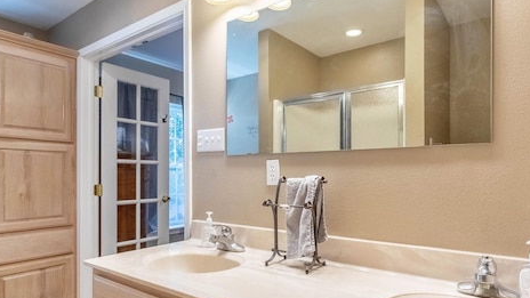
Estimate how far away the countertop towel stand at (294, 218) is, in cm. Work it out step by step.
Endpoints: (309, 176), (306, 273)
Real span ≈ 35.8 cm
Apparent span = √((309 − 306)² + (273 − 176)²) = 97 px
Focal length ≈ 330 px
Depth = focal length × real span / apparent span = 330 × 35.8 / 97 = 121.8 cm
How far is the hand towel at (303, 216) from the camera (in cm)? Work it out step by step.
Endpoints: (304, 176), (306, 257)
Real span ≈ 29.3 cm
Apparent span = √((306 − 304)² + (257 − 176)²) = 81 px
Depth = focal length × real span / apparent span = 330 × 29.3 / 81 = 119.4 cm
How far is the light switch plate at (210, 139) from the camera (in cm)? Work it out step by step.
Endpoints: (196, 139), (225, 139)
Real span ≈ 14.8 cm
Apparent span = 225 − 196 = 29 px
Depth = focal length × real span / apparent span = 330 × 14.8 / 29 = 168.4 cm
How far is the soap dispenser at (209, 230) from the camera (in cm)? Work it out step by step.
Endpoints: (211, 211), (207, 246)
Real span ≈ 16.6 cm
Apparent span = √((211 − 207)² + (246 − 211)²) = 35 px
Depth = focal length × real span / apparent span = 330 × 16.6 / 35 = 156.5 cm
